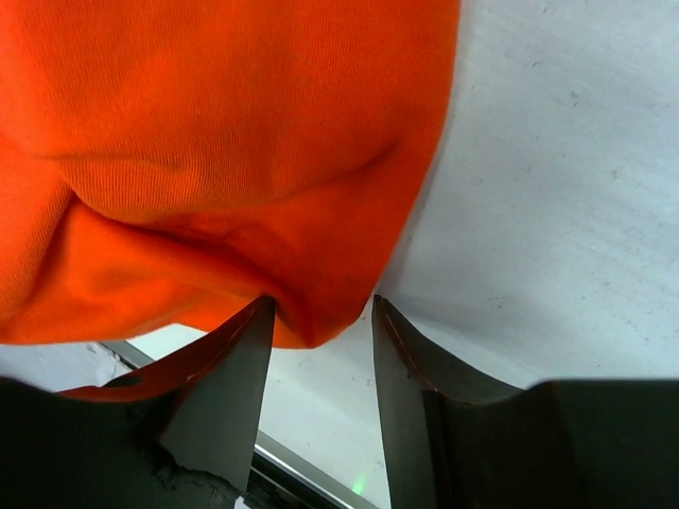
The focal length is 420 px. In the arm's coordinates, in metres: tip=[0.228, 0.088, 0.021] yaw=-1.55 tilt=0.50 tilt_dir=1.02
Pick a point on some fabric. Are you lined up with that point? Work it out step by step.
Fabric: at (208, 156)
Where the gripper would land: (327, 299)
Offset right in the picture ≈ -0.014 m
Offset up in the picture ≈ 0.064 m
Picture right, in the arm's axes = (cos(yaw), sin(yaw)) = (cos(-1.55), sin(-1.55)) = (0.021, -1.000)
Picture up, in the arm's axes = (-sin(yaw), cos(yaw)) = (1.000, 0.021)
Move = offset right × picture right + offset up × picture up = -0.014 × (0.021, -1.000) + 0.064 × (1.000, 0.021) = (0.064, 0.015) m
New position = tip + move = (0.228, 0.088) + (0.064, 0.015) = (0.292, 0.103) m
Length of the move = √(0.064² + 0.015²) = 0.066 m
Lined up (within 0.02 m)? 0.066 ≥ 0.02, so no
